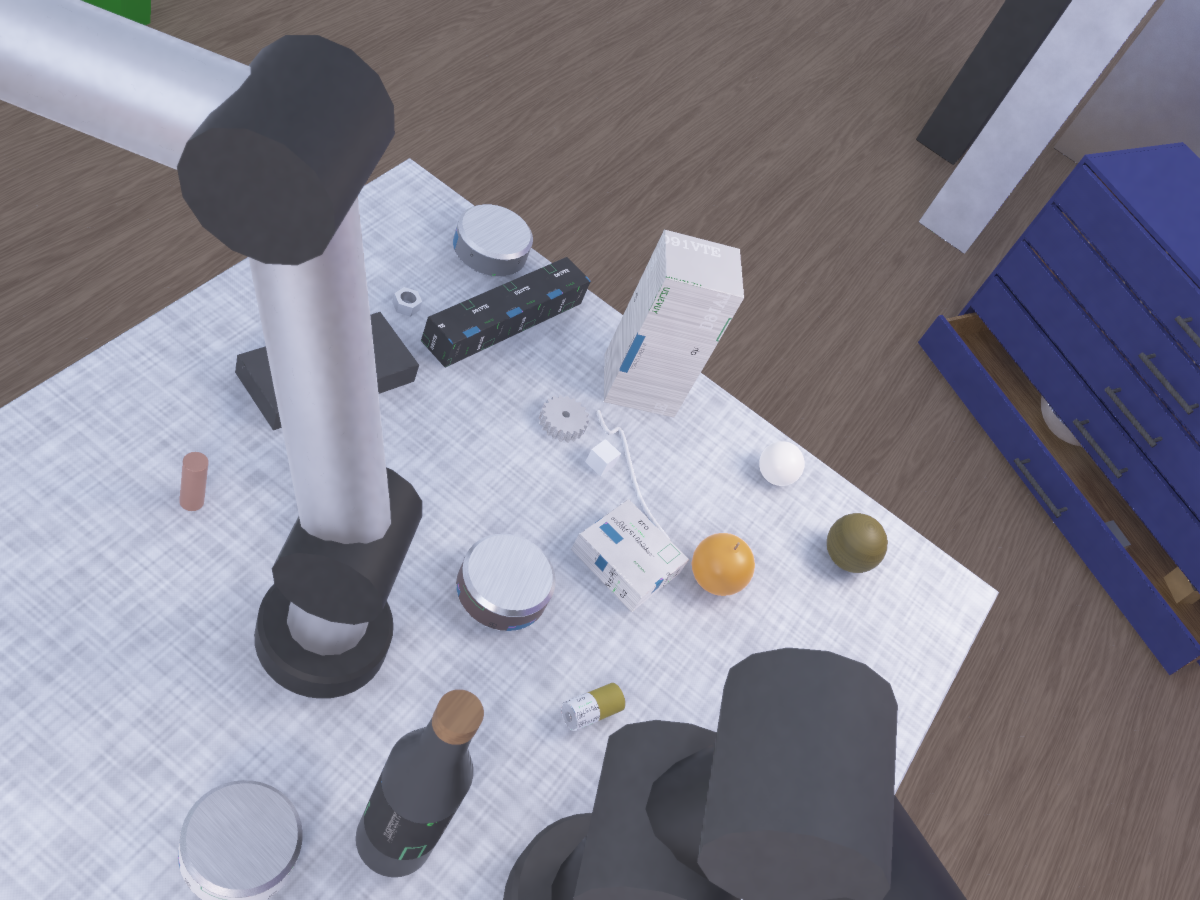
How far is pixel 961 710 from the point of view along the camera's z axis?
2077 millimetres

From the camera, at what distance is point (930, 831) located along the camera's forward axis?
191.4cm

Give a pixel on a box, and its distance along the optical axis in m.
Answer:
[672,323], 1.177 m

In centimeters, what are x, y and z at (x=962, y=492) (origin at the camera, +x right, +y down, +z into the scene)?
(72.3, 8.5, 240.3)

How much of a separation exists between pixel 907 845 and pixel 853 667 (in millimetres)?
105

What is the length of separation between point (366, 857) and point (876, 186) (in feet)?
7.94

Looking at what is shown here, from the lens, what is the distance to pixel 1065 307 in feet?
7.86

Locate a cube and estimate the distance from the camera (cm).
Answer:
(603, 457), 119.7 cm

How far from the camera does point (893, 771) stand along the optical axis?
2.319 ft

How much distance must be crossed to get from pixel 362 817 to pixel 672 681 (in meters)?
0.32

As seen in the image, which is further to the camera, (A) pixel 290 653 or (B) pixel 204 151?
(A) pixel 290 653

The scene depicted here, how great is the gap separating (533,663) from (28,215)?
1507 mm

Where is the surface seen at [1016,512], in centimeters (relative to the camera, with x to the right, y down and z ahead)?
(83.6, 12.5, 241.8)

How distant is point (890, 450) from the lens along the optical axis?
241.1 centimetres

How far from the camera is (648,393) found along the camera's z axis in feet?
4.13

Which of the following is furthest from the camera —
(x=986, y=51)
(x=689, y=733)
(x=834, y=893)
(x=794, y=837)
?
(x=986, y=51)

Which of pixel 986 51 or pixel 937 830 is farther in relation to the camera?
pixel 986 51

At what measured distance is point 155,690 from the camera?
94.1 cm

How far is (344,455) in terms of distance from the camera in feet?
2.55
